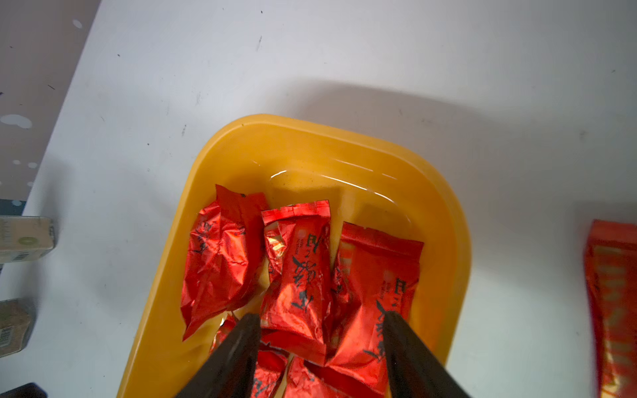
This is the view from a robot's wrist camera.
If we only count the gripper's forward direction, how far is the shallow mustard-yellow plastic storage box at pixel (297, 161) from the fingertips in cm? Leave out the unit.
10.6
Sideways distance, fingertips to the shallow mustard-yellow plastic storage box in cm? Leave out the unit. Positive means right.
-1.8
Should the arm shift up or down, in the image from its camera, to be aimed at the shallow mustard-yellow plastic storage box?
up
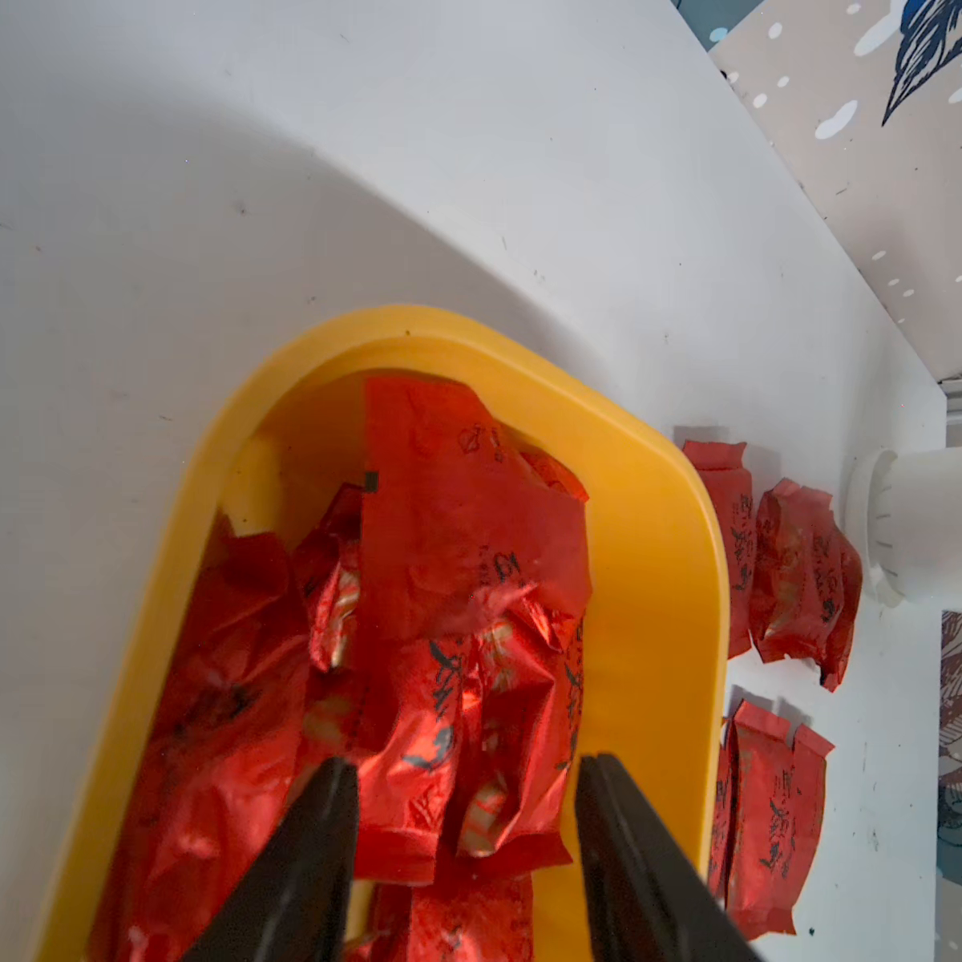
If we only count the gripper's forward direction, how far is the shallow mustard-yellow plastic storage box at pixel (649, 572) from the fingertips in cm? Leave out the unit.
8.8
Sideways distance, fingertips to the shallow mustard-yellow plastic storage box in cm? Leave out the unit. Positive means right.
+6.0
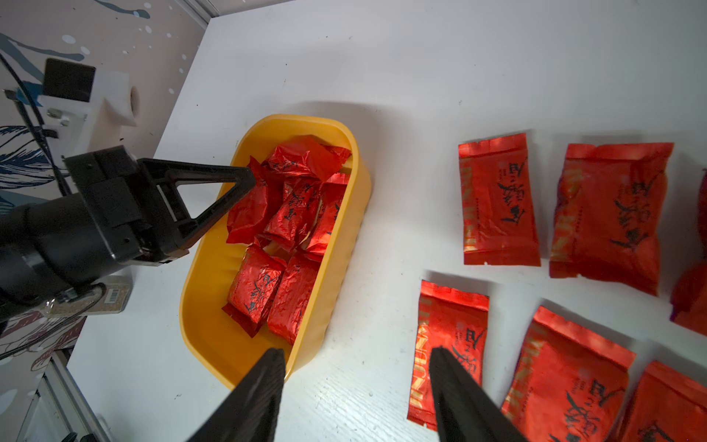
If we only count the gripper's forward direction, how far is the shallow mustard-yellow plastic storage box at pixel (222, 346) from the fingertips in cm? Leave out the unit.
10.5
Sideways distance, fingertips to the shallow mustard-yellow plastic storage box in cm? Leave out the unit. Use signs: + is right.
-13.4
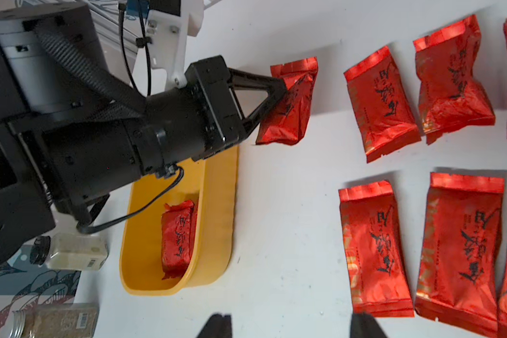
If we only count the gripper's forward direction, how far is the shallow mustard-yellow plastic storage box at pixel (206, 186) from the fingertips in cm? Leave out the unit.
25.4
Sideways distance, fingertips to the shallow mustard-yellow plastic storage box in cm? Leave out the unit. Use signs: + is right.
-9.5
